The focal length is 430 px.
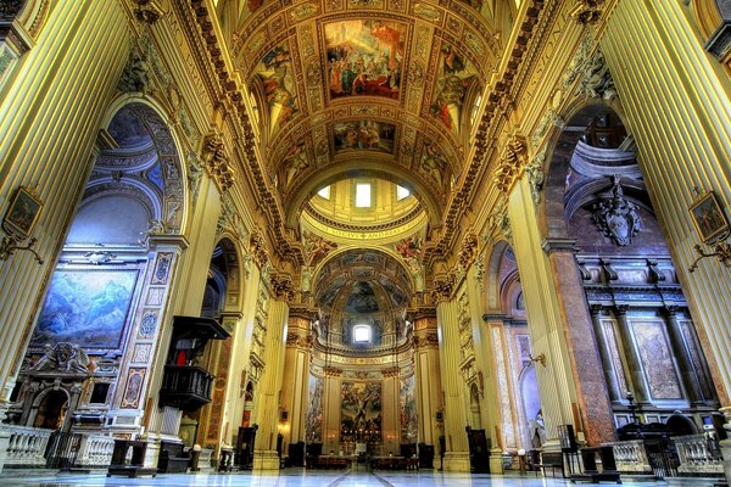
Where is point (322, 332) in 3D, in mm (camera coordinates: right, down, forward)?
(-3340, 6915, 33281)

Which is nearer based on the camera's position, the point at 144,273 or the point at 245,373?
the point at 144,273

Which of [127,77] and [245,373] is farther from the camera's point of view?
[245,373]

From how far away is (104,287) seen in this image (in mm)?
9930

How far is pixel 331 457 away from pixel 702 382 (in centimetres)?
1911

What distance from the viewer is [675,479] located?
5.61 meters

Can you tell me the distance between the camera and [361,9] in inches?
539

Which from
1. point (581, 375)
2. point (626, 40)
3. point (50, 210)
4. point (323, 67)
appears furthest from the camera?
point (323, 67)

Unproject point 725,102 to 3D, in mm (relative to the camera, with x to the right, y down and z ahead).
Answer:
(3929, -1536, 4703)

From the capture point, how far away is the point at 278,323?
1831 cm

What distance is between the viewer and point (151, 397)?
7.81 metres

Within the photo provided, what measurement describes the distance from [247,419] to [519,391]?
8763 mm

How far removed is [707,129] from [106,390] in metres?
11.1

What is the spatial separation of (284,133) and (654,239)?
42.6 feet

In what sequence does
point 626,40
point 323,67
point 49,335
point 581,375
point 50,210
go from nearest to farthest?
point 50,210 → point 626,40 → point 581,375 → point 49,335 → point 323,67

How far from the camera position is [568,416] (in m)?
7.79

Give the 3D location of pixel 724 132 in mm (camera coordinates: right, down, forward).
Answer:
(3909, -1215, 4695)

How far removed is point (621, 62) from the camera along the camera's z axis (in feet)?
21.4

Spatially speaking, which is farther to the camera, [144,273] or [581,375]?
[144,273]

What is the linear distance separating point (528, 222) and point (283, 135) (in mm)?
10463

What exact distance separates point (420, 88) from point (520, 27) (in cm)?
665

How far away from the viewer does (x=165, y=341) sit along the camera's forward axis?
8.35 m

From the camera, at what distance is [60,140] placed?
5.36 meters
